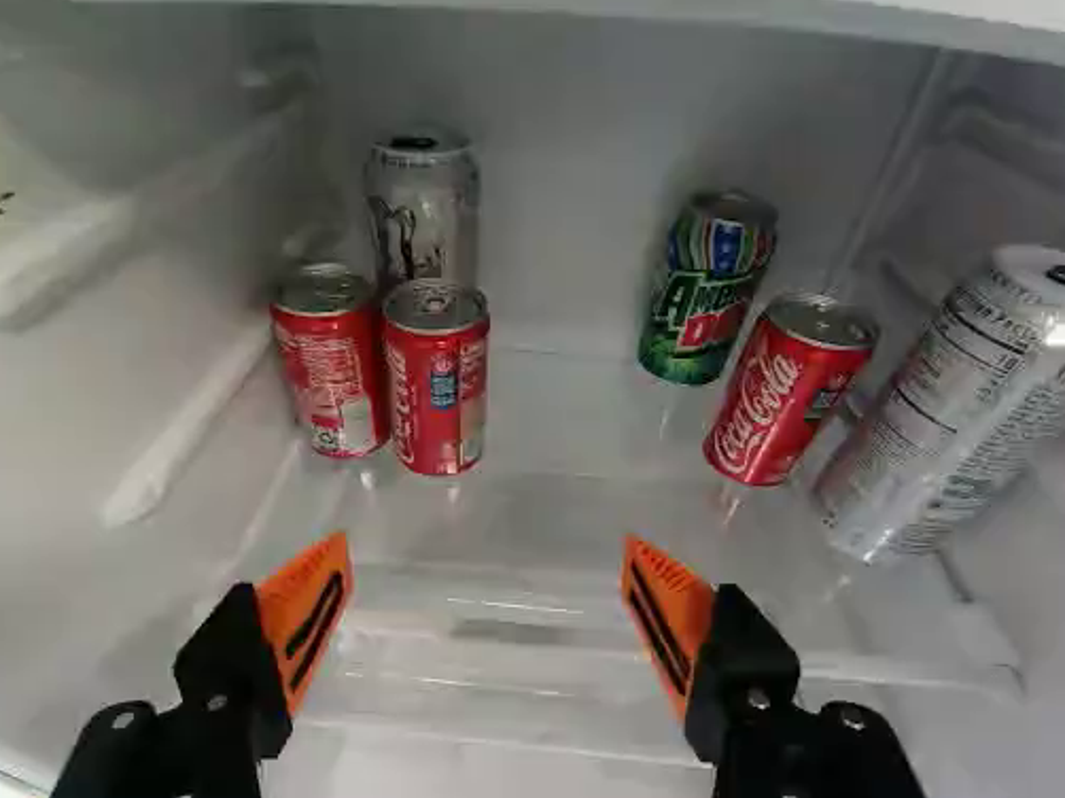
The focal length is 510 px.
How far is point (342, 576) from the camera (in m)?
0.184
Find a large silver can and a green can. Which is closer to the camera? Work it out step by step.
Large silver can: at (976, 408), depth ≈ 20.3 cm
Green can: at (707, 296), depth ≈ 32.8 cm
Compare the depths: 20.3 < 32.8
Closer: large silver can
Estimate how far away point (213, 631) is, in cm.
12.0
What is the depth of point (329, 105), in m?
0.328
